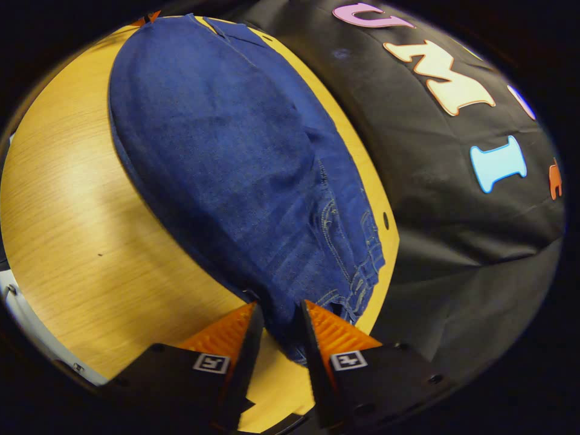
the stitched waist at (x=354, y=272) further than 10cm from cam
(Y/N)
Y.
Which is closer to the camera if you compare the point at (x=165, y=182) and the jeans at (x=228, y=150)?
The point at (x=165, y=182).
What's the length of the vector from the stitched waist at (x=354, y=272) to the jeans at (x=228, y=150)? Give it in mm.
About 243mm.
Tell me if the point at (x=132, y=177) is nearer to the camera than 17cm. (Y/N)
Y.
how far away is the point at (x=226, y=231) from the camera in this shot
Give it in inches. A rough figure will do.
About 5in.
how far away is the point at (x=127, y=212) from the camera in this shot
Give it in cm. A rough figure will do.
About 9cm.
